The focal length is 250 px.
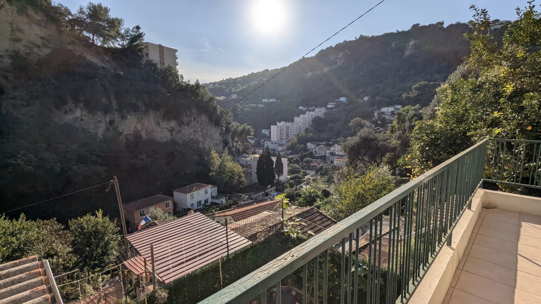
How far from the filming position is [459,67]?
15172mm

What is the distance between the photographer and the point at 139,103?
24234 mm

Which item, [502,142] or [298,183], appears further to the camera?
[298,183]

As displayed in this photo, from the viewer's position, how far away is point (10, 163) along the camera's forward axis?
15688 millimetres

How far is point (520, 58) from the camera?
3055 mm

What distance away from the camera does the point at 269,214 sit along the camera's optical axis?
630 cm

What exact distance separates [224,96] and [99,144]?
53.0 m

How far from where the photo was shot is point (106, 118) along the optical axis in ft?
70.9

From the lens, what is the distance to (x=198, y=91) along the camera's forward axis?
29781 mm

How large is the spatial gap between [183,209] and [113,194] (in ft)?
19.4

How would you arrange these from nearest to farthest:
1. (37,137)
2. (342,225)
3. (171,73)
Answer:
(342,225) → (37,137) → (171,73)

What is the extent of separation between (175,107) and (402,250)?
28689mm

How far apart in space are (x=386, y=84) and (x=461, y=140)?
5880cm

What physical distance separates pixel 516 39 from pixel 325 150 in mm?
42111

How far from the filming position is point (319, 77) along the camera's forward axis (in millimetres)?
73062

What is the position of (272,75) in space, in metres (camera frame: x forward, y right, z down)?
(74.94, 0.47, -23.43)

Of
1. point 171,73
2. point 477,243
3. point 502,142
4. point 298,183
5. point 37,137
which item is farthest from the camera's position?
point 298,183

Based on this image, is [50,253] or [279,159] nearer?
[50,253]

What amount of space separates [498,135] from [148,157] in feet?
85.0

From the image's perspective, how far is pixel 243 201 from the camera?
26.6 meters

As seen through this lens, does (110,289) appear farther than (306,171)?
No

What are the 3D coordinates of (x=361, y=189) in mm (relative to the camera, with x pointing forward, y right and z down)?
(9250, 3413, 1428)

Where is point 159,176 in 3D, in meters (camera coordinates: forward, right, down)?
(24.66, -11.13, 2.50)
